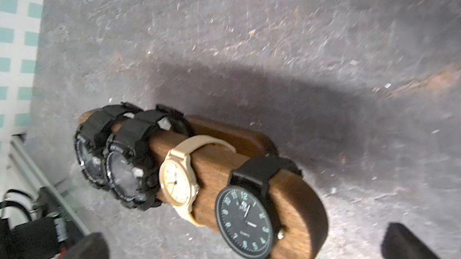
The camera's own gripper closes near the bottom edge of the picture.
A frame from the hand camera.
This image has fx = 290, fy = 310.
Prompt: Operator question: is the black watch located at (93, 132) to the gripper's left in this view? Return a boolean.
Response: True

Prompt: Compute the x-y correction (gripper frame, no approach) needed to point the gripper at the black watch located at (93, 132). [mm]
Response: It's 126 millimeters left and 51 millimeters down.

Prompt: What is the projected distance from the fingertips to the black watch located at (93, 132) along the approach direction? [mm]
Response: 141 millimeters more.

